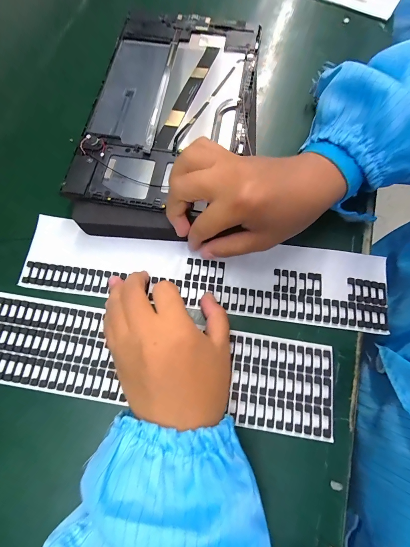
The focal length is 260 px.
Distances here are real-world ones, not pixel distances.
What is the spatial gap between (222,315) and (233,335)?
27 millimetres

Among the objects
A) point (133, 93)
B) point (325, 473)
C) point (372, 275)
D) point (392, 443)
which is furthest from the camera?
point (133, 93)

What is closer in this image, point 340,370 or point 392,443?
point 392,443

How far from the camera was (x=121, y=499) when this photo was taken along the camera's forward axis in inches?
5.12

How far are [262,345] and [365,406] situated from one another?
9.4 centimetres

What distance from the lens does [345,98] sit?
0.183m

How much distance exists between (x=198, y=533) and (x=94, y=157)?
0.266 meters

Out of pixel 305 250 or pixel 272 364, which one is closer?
pixel 272 364

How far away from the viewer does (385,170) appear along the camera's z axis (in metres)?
0.185

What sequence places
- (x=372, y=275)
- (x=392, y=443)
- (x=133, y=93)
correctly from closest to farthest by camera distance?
(x=392, y=443) → (x=372, y=275) → (x=133, y=93)

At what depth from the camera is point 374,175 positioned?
189 mm

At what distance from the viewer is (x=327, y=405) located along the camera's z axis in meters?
0.197

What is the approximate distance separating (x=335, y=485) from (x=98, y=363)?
19.4 cm

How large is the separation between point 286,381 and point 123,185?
210mm

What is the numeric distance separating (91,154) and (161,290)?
14.8 centimetres

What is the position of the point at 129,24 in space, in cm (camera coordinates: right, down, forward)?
(-8.0, -26.5, 27.6)

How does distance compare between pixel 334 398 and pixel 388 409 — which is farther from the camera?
pixel 334 398

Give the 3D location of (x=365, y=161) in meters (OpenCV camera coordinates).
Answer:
(0.113, -0.079, 0.182)

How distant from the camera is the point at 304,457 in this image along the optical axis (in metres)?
0.189

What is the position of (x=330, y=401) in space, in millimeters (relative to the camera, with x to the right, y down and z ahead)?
(95, 98, 197)

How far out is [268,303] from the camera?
21.9 cm

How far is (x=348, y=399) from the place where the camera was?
200 mm

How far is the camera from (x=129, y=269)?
22.8 centimetres
